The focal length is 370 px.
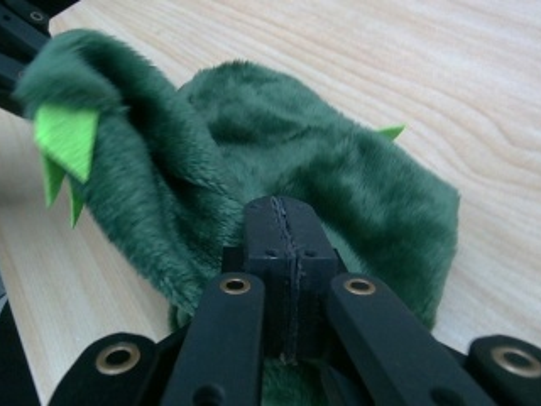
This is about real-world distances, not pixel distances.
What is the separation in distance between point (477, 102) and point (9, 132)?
1.130 feet

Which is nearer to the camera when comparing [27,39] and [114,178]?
[114,178]

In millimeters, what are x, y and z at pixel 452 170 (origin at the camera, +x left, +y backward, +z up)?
(-89, -186, 16)

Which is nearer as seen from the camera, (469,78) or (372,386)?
(372,386)

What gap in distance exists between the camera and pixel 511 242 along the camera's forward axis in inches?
6.34

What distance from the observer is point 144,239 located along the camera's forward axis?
0.309ft

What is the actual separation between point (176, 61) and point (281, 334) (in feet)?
0.892

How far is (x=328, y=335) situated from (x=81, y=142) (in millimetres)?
96

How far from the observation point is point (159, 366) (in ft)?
0.181

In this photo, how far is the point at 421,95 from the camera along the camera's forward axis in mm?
218

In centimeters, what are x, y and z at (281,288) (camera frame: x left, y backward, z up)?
(-0.2, -7.7, -1.8)

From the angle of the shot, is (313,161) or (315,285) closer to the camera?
(315,285)

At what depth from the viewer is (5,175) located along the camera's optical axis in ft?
0.863

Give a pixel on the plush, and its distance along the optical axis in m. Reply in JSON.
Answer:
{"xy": [325, 159], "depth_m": 0.112}

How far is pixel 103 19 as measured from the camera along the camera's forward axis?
373 millimetres

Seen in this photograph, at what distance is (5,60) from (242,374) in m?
0.161

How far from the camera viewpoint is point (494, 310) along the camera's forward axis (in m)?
0.148

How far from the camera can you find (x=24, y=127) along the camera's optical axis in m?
0.294
